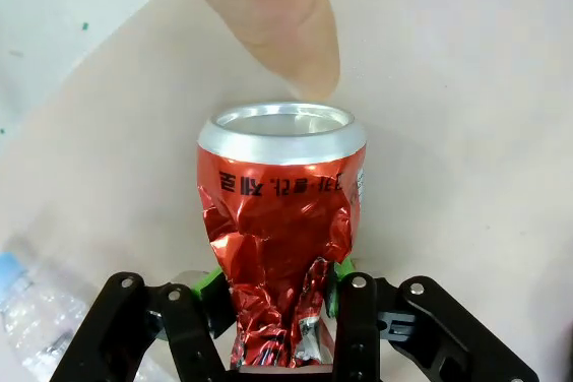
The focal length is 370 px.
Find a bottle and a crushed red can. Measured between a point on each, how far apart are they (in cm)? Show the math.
Bottle: at (43, 317), depth ≈ 14.2 cm
Crushed red can: at (280, 165), depth ≈ 10.1 cm
Gap across the image ≈ 13.8 cm
Depth gap = 14.2 − 10.1 = 4.1 cm
Straight-line distance = √(gap across the image² + depth gap²) = √(13.8² + 4.1²) = 14.4 cm
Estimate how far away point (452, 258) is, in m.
0.157
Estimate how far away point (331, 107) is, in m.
0.141
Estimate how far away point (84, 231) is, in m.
0.166
